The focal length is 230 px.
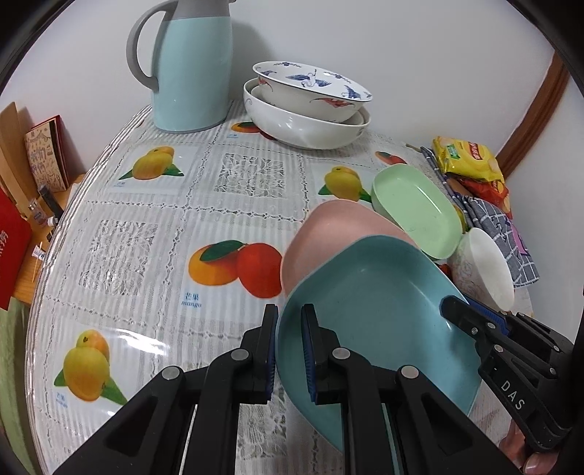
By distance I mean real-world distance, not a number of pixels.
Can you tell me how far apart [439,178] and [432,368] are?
423 mm

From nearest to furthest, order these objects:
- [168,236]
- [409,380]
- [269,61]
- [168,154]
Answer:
1. [409,380]
2. [168,236]
3. [168,154]
4. [269,61]

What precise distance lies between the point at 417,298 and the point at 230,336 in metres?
0.148

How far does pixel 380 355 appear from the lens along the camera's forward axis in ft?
0.441

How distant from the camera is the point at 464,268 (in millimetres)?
203

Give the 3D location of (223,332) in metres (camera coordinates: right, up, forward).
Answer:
(-0.049, -0.059, 0.159)

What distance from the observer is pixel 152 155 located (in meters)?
0.234

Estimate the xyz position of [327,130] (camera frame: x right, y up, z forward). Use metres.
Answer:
(0.047, 0.148, 0.236)

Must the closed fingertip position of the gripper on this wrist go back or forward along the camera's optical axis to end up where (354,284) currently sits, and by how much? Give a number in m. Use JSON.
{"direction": "forward", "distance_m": 0.019}

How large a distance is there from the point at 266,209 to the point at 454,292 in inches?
7.57

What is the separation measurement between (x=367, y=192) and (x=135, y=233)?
0.278 m

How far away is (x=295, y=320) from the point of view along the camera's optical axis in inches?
4.67

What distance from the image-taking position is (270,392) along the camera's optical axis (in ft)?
0.227

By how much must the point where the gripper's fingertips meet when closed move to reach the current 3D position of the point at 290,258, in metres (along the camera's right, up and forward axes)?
(0.002, 0.031, 0.049)

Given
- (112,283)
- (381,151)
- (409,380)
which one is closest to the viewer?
(409,380)

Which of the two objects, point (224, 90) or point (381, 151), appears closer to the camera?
point (224, 90)

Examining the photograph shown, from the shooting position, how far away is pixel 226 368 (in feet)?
0.225

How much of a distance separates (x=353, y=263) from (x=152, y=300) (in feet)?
0.521

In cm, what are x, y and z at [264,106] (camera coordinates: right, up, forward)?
(-2.9, 17.5, 22.4)

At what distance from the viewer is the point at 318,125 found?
22.9cm

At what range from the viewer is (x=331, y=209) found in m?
0.216

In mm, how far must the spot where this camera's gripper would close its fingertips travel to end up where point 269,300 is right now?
52

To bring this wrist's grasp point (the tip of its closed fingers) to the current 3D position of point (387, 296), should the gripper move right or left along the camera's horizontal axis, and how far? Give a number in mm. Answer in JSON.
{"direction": "right", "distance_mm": 74}

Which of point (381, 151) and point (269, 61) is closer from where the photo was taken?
point (269, 61)

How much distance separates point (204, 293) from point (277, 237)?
0.085m

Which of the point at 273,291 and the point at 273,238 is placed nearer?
the point at 273,291

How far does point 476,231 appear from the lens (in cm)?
22.5
